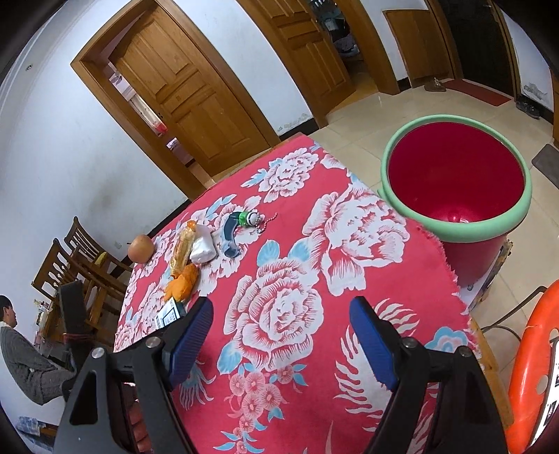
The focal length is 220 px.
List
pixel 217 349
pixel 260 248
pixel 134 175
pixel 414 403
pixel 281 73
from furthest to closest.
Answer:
pixel 134 175 > pixel 281 73 > pixel 260 248 > pixel 217 349 > pixel 414 403

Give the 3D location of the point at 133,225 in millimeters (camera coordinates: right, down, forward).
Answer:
(-1528, -187, 1864)

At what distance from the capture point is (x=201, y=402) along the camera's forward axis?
0.547ft

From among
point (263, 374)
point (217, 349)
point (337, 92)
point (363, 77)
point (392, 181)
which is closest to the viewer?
point (263, 374)

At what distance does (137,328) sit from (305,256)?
33.5 centimetres

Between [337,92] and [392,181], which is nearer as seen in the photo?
[392,181]

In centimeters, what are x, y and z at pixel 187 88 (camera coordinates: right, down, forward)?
(-83.2, -138.7, 142.3)

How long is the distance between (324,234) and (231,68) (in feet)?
5.458

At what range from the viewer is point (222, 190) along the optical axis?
0.442m

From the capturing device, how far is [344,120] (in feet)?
5.163

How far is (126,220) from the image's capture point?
5.905 ft

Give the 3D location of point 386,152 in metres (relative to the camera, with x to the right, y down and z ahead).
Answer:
(0.168, -0.144, 0.288)

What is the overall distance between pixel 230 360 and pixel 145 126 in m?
2.027

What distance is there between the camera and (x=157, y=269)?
15.47 inches

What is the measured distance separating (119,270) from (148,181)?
1.289 m

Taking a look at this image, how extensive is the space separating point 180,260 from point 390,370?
31.4 centimetres

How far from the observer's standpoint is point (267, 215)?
0.297 metres

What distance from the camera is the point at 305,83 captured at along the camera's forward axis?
1.376 meters

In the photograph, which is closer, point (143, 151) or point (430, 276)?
point (430, 276)

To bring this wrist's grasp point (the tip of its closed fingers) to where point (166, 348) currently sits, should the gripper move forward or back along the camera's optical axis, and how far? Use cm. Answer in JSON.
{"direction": "back", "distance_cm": 5.9}

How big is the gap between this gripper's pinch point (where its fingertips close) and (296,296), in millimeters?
71

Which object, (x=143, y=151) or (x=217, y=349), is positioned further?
(x=143, y=151)

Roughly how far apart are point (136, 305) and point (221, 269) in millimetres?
257

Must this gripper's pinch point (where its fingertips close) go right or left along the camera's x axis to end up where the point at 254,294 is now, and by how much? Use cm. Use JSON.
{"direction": "left", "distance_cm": 2.9}

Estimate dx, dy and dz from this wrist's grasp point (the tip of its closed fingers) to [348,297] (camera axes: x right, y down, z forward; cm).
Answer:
(5.6, 0.9, 4.1)

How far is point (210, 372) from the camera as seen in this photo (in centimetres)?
18.7

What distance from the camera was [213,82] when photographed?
138.2 centimetres
